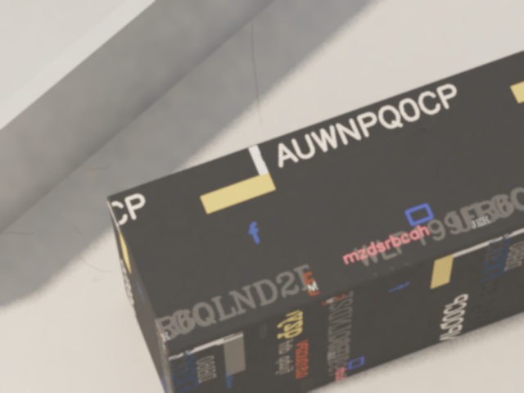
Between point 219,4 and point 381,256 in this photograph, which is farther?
point 219,4

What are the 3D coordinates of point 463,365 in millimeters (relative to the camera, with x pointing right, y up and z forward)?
(77, -65, 799)

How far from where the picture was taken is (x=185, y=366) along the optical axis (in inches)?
28.35

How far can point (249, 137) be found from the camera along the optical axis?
841 millimetres

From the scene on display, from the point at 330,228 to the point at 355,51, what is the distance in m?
0.152

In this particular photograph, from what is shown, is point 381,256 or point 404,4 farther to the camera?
point 404,4

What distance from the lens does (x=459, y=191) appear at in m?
0.728

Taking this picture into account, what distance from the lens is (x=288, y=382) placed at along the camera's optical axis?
77.6 cm

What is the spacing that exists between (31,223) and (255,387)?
0.123m

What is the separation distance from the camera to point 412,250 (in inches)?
28.29

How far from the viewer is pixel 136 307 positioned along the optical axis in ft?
2.567

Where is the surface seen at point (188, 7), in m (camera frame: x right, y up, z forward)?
(-0.029, 0.074, 0.809)

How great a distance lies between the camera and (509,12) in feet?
2.833

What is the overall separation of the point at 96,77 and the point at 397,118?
12.4 centimetres

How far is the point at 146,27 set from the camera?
793mm

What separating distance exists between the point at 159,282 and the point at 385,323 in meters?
0.093

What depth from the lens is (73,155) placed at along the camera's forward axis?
32.46 inches

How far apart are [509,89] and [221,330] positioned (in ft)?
0.452

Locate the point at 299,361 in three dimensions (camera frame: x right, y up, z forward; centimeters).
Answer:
(1.4, -6.0, 76.0)

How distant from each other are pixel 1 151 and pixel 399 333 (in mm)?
164
